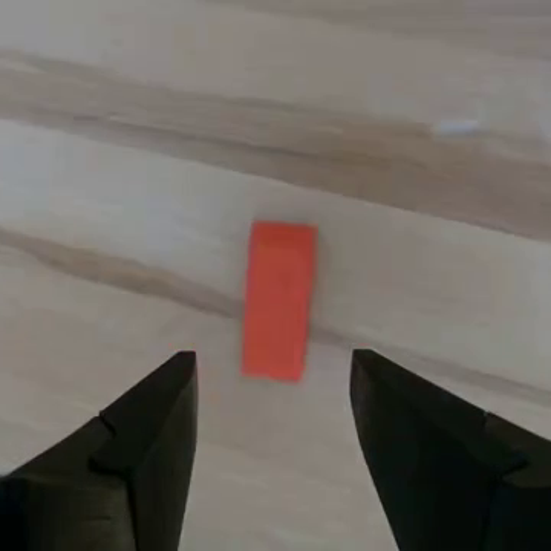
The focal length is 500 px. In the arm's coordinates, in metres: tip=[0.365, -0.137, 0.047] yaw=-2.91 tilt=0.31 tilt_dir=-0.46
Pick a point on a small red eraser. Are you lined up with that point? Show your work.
Small red eraser: pixel (277, 300)
Going straight down, the gripper lands at: (294, 318)
Offset right in the picture ≈ -0.006 m
Offset up in the picture ≈ 0.005 m
Picture right, in the arm's axes = (cos(yaw), sin(yaw)) = (cos(-2.91), sin(-2.91)) = (-0.973, -0.230)
Picture up, in the arm's axes = (-sin(yaw), cos(yaw)) = (0.230, -0.973)
Move = offset right · picture right + offset up · picture up = -0.006 · (-0.973, -0.230) + 0.005 · (0.230, -0.973) = (0.007, -0.003) m
Target = tip + move = (0.365, -0.137) + (0.007, -0.003) = (0.372, -0.140) m
Length of the move = √(0.007² + (-0.003)²) = 0.008 m
Lined up (within 0.02 m)? 0.008 < 0.02, so yes
